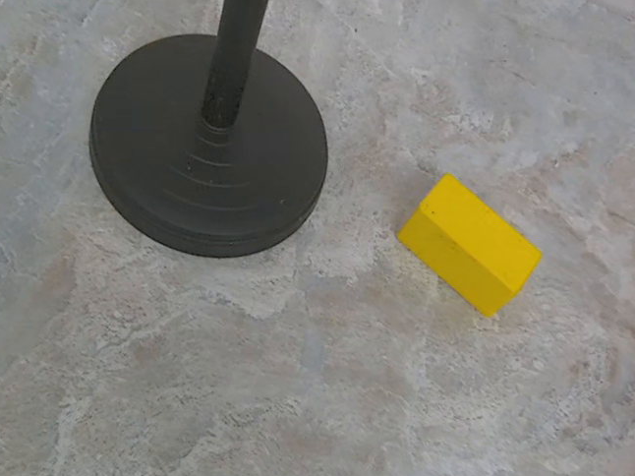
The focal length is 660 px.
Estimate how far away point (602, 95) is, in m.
0.397
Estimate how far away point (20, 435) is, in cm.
23.7
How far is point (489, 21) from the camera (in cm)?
40.1
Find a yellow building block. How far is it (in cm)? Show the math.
Position in the image: (461, 237)
Edges: (420, 203), (519, 288)
Size in pixels = √((519 - 420)² + (288 - 203)²) = 130 px
Real size ≈ 5.5 cm
Depth = focal length × real size / size in pixels = 660 × 5.5 / 130 = 27.9 cm
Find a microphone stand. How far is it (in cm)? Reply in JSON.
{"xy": [212, 172], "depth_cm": 28.7}
